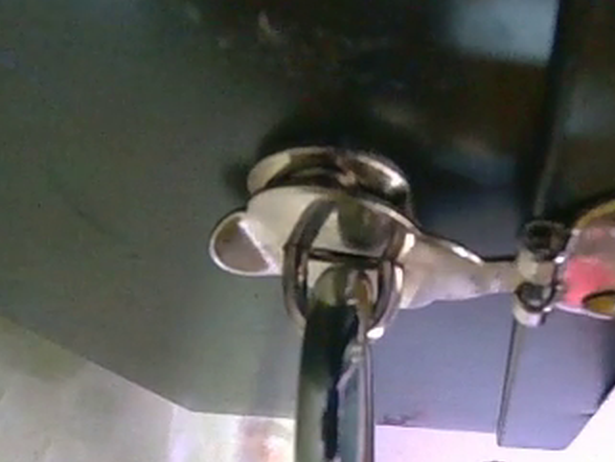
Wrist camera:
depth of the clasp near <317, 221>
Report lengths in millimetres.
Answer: 70 millimetres
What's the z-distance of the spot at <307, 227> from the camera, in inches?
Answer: 2.8 inches
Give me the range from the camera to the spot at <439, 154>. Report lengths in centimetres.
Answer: 6.7 centimetres
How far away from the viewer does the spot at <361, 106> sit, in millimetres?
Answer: 63 millimetres
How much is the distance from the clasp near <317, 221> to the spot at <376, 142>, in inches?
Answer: 0.4 inches
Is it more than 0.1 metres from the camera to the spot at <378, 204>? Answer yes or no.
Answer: no
